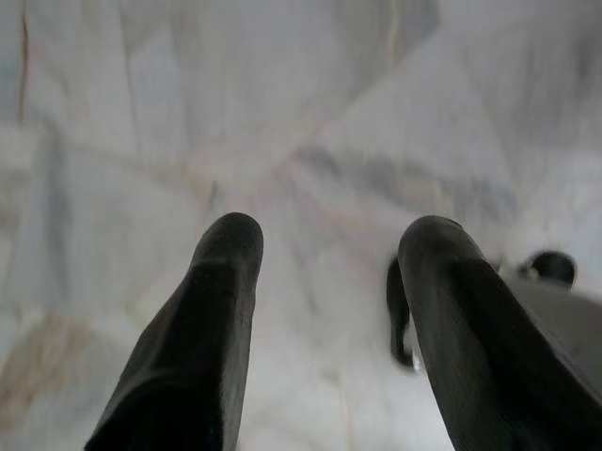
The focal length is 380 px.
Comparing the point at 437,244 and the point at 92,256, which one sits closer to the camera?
the point at 437,244

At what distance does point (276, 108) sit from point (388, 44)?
0.22m

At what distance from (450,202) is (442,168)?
5.9cm

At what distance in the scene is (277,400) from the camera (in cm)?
68.3

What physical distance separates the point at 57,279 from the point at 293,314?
1.462 feet

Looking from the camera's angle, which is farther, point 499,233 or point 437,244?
point 499,233

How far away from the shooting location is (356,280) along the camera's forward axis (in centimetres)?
66.5

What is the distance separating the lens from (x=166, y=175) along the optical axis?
690 millimetres

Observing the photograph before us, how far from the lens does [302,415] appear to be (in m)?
0.68

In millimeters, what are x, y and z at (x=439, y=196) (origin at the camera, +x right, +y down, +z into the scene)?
(232, -54, 648)

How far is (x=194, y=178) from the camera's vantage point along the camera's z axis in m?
0.69

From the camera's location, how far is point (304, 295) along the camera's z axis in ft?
2.21

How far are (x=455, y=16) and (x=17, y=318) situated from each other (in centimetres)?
96.1

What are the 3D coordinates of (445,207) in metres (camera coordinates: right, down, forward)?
(0.241, -0.036, 0.647)

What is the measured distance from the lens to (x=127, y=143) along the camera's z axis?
69.6 centimetres

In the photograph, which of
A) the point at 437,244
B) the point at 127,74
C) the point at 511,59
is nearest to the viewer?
the point at 437,244

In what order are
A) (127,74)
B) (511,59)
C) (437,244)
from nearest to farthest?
(437,244) < (511,59) < (127,74)

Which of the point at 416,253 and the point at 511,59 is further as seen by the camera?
the point at 511,59

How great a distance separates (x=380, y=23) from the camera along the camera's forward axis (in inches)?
25.44

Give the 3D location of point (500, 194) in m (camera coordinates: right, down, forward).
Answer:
(0.332, -0.058, 0.638)

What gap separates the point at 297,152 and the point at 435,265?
0.60m

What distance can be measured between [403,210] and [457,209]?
0.294ft

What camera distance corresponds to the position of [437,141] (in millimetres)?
644
